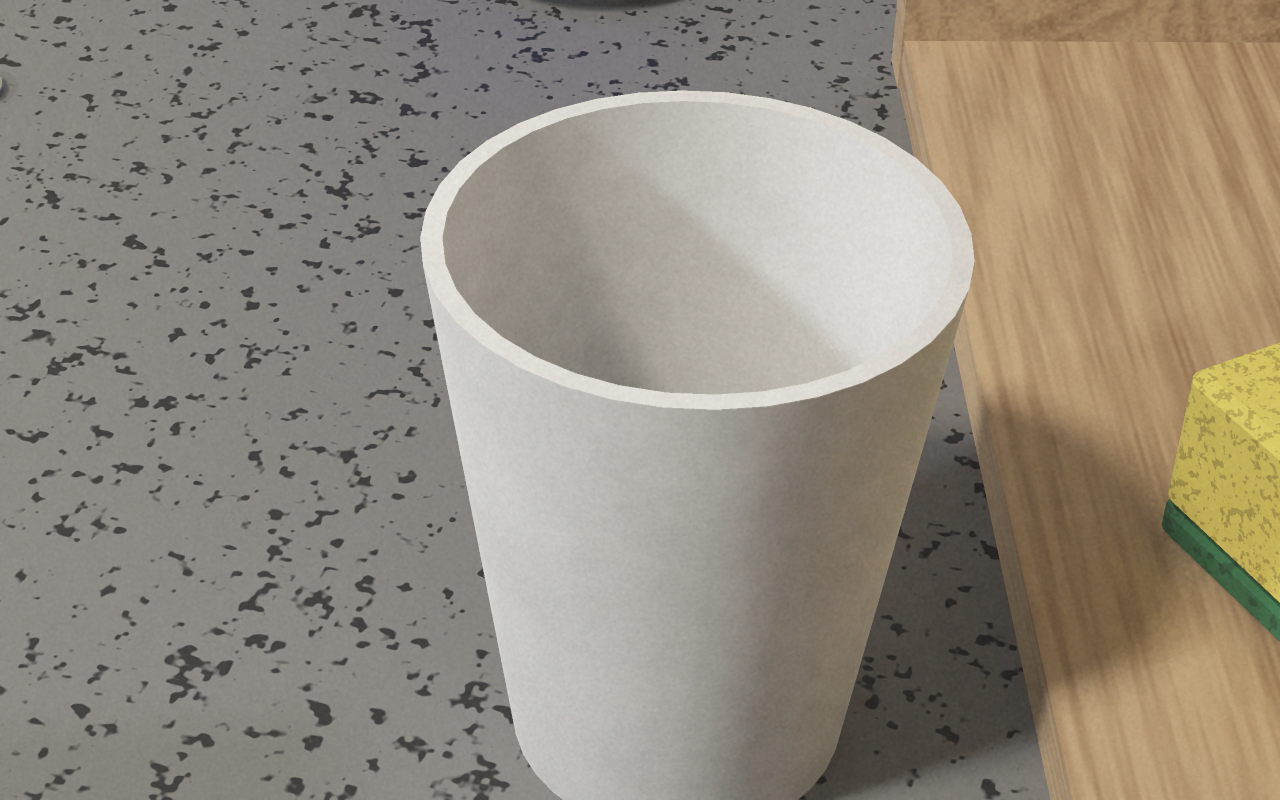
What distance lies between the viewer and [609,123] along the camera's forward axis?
35.0 centimetres

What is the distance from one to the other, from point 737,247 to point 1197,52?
0.671ft

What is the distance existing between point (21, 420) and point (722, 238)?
15.1 centimetres

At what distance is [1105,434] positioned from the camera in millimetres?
420

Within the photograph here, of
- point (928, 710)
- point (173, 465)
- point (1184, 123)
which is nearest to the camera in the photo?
point (928, 710)

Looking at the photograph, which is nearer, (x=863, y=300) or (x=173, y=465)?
(x=863, y=300)

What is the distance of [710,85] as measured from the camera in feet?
1.753

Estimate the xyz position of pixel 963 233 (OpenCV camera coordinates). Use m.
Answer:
(0.045, -0.023, 0.325)

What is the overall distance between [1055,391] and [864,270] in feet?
0.300

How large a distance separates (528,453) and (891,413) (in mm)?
48

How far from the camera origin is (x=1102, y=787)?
1.164 ft

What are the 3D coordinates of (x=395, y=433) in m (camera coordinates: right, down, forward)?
(-0.045, 0.006, 0.436)

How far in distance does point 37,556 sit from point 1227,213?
9.57 inches

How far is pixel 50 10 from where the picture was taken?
555 mm

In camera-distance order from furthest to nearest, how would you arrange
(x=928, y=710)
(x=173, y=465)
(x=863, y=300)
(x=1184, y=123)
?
(x=1184, y=123)
(x=173, y=465)
(x=928, y=710)
(x=863, y=300)

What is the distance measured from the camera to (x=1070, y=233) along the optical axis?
0.469 meters

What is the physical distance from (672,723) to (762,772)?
0.021 m

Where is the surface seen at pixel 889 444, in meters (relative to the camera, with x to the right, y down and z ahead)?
(0.033, 0.006, 0.314)

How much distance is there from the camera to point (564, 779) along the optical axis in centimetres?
36.2

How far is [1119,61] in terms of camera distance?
522 millimetres

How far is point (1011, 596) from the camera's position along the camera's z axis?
0.401m

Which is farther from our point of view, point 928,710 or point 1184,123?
point 1184,123
